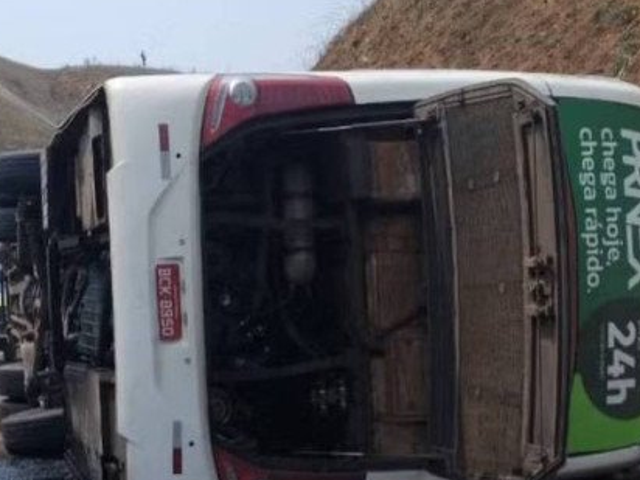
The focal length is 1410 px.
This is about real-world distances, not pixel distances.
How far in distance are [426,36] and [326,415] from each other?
1433 cm

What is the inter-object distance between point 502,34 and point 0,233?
9010 mm

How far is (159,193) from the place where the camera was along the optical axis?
20.3ft

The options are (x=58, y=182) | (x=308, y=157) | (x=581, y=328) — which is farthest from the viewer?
(x=58, y=182)

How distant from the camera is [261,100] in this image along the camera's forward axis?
641cm

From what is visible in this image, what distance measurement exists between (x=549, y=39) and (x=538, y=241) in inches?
474

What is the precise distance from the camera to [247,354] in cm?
700

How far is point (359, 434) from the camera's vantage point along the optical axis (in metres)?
6.82

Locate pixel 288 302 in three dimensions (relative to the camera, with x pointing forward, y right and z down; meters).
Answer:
(7.05, -0.16, 0.31)

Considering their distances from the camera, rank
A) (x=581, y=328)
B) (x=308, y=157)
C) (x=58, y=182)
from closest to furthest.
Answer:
(x=581, y=328) → (x=308, y=157) → (x=58, y=182)

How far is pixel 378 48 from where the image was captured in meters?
22.0

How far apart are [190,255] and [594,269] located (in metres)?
1.73

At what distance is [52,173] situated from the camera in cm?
883

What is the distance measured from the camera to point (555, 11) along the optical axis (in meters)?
18.1

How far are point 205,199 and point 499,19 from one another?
13.2 m

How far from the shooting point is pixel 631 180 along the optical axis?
6191 millimetres

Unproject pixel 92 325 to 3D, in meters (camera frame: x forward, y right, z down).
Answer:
(7.54, -1.22, 0.46)

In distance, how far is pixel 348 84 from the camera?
6599 millimetres

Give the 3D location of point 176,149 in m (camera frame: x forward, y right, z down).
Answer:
(6.23, -0.64, -0.40)

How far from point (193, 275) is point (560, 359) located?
1.62 meters

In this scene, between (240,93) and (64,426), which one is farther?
(64,426)

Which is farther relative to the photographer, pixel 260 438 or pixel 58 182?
pixel 58 182

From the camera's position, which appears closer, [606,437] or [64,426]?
[606,437]
